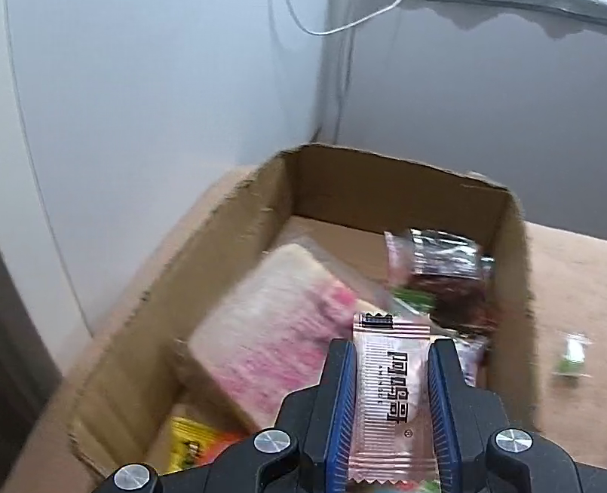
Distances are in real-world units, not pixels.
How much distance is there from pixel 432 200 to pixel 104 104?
0.752ft

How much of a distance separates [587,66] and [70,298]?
0.767m

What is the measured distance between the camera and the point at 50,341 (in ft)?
0.744

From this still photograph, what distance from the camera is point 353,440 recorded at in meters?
0.111

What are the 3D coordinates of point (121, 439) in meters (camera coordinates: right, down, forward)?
(-0.084, 0.084, 0.182)

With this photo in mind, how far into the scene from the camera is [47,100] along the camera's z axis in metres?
0.202

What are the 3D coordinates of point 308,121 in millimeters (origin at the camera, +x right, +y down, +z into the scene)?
(4, -198, 723)

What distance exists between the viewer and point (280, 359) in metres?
0.200

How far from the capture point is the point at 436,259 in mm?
262

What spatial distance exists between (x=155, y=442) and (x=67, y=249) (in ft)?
0.386

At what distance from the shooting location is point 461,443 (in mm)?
74

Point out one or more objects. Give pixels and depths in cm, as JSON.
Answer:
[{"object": "open cardboard box", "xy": [513, 260], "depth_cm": 25.6}, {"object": "thin pink candy sachet", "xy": [389, 396], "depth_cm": 11.6}, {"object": "dark red packet", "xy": [447, 264], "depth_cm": 26.0}]

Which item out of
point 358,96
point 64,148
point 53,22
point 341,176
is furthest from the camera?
point 358,96

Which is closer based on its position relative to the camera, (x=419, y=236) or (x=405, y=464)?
(x=405, y=464)

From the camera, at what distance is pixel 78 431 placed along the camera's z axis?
0.494 ft

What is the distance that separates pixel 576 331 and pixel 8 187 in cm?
34.4

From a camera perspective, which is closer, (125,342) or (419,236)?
(125,342)

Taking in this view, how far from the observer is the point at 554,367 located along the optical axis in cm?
25.0
